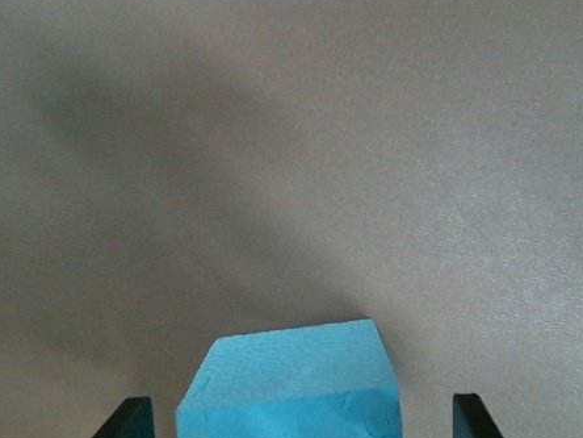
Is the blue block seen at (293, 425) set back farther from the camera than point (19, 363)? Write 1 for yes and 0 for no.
0
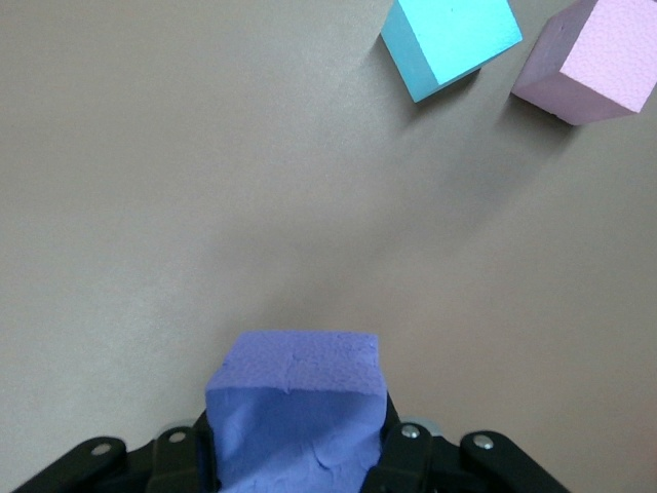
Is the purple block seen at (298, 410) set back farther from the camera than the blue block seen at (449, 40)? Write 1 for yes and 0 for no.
0
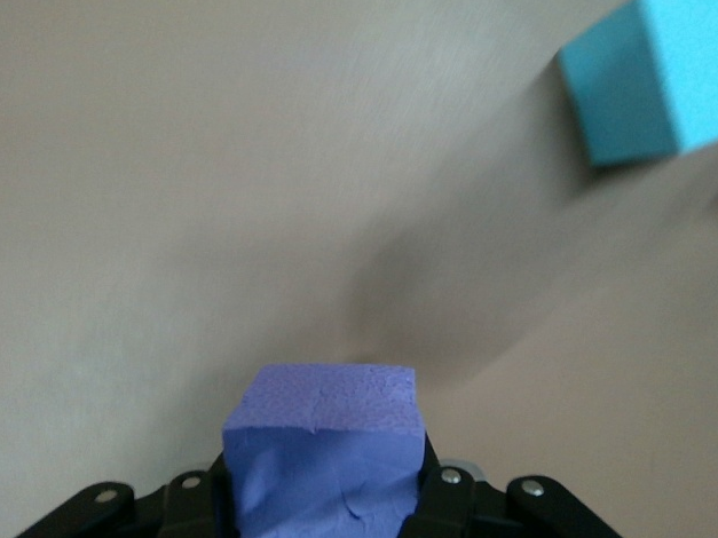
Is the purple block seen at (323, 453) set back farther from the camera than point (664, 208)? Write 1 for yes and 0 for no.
0
